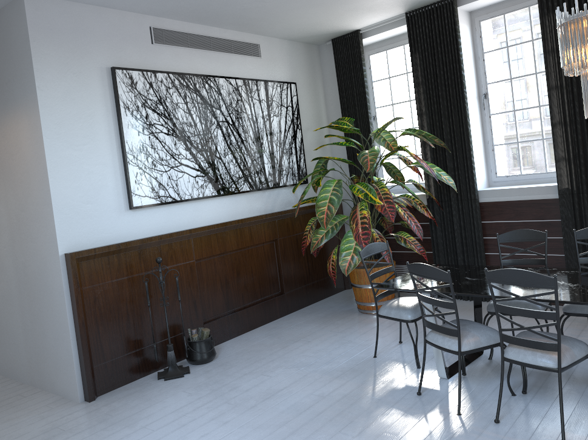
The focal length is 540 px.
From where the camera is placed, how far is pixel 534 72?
5586 millimetres

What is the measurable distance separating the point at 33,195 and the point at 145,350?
166 centimetres

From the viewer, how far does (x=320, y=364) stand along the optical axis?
4.63m

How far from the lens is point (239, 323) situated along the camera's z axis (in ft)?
18.9

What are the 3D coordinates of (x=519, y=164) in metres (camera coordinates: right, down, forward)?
(2.45, -0.60, 5.85)

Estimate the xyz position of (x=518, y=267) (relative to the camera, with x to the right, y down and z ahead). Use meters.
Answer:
(1.74, 0.37, 4.21)

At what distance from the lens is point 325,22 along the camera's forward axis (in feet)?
19.7

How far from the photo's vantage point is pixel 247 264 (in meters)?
5.95

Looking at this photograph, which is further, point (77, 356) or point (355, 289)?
point (355, 289)

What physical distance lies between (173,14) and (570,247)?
4.45 meters

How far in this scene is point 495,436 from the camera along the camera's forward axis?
3.14 m

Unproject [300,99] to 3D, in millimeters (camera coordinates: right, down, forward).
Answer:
(89, -1536, 6776)

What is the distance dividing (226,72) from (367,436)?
3999 mm

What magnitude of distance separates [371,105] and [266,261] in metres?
2.56

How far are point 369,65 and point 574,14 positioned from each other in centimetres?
400

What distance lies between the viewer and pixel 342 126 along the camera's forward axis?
566 cm

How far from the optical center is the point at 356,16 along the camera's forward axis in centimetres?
592

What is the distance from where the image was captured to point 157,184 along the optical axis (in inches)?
197

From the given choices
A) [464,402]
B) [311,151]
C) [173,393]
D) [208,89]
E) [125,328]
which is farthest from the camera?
[311,151]

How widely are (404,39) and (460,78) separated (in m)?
1.21

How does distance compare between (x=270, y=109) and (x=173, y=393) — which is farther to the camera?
(x=270, y=109)

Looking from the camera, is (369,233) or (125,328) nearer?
(125,328)

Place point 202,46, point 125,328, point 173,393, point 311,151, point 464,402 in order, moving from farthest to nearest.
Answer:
point 311,151 > point 202,46 > point 125,328 > point 173,393 > point 464,402
